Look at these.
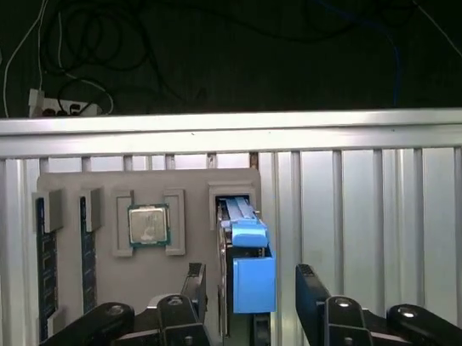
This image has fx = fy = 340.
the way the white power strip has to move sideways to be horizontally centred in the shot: right.
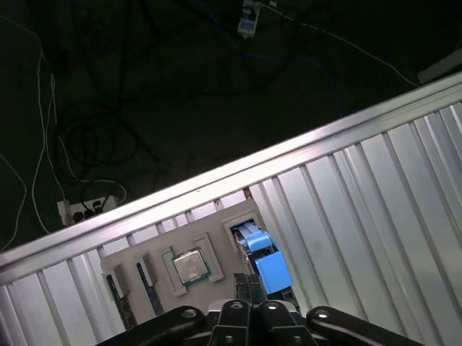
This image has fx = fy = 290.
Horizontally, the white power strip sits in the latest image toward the left.
